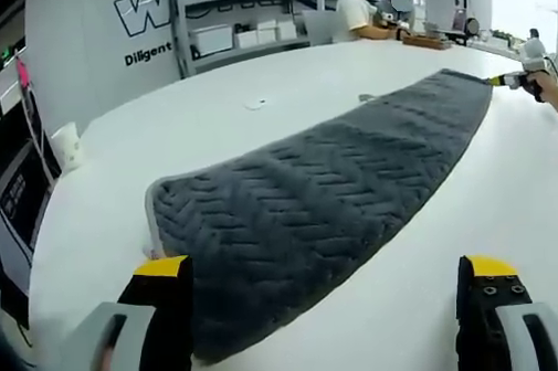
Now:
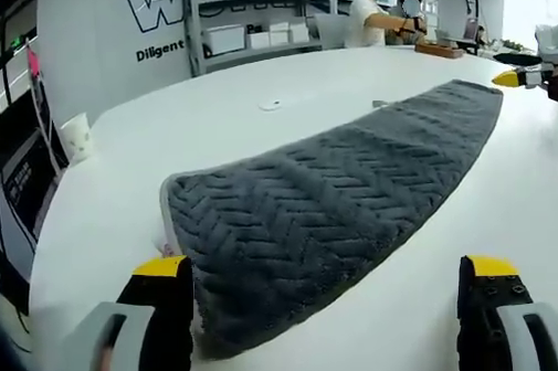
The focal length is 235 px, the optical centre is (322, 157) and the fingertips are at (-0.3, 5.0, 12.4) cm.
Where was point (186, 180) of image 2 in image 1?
[171, 184]
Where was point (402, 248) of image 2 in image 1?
[390, 245]
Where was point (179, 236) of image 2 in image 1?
[164, 242]
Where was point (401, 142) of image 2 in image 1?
[388, 136]
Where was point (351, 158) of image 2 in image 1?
[337, 154]
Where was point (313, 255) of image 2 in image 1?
[296, 255]
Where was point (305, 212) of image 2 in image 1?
[288, 212]
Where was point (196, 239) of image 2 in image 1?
[181, 243]
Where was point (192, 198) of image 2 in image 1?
[177, 202]
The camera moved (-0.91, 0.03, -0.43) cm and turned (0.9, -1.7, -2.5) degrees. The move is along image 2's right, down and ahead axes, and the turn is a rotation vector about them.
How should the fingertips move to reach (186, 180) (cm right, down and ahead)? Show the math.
Same point in image 1: (171, 184)
Lens distortion: too large to triangulate
Estimated depth ≈ 19.4 cm
Right of the camera ≈ -12.8 cm
Down from the camera ≈ 2.2 cm
From the fingertips = (right, down, depth) − fingertips = (-12.8, 2.2, 19.4) − (-0.3, 5.0, 12.4) = (-12.5, -2.8, 7.0) cm
Between the fingers? no
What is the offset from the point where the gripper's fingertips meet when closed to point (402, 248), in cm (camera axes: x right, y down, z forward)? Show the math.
Same point in image 1: (390, 245)
Lens distortion: too large to triangulate
Estimated depth ≈ 15.8 cm
Right of the camera ≈ 6.0 cm
Down from the camera ≈ 6.8 cm
From the fingertips = (right, down, depth) − fingertips = (6.0, 6.8, 15.8) − (-0.3, 5.0, 12.4) = (6.3, 1.8, 3.4) cm
Between the fingers? no
